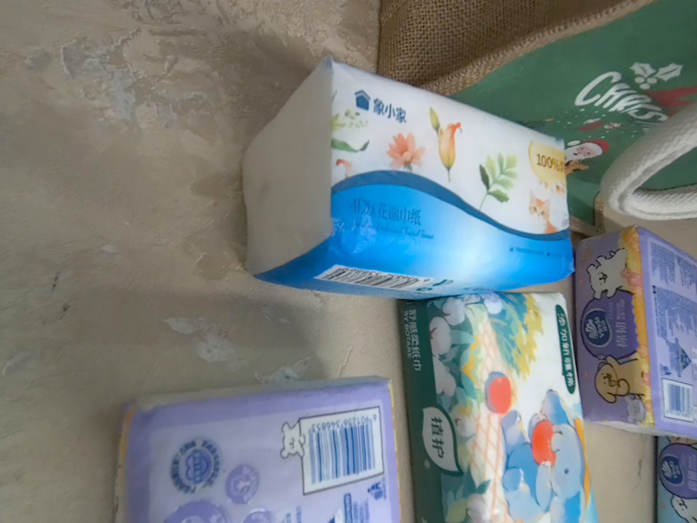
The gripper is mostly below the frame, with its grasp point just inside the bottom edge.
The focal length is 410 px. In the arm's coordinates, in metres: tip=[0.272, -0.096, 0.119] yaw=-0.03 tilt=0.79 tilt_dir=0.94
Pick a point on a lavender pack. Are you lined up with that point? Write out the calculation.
Lavender pack: pixel (255, 458)
Going straight down, the gripper lands at: (272, 473)
Offset right in the image: about -0.005 m
Offset up in the image: about 0.005 m
Image right, in the arm's axes = (cos(yaw), sin(yaw)) = (cos(-0.03), sin(-0.03)) = (1.000, -0.030)
Image up, in the arm's axes = (-sin(yaw), cos(yaw)) = (0.030, 1.000)
Move = offset right * image right + offset up * image up = -0.005 * (1.000, -0.030) + 0.005 * (0.030, 1.000) = (-0.005, 0.005) m
Target = tip + move = (0.272, -0.096) + (-0.005, 0.005) = (0.267, -0.091) m
Length of the move = sqrt((-0.005)^2 + 0.005^2) = 0.007 m
Lined up (within 0.02 m)? 0.007 < 0.02, so yes
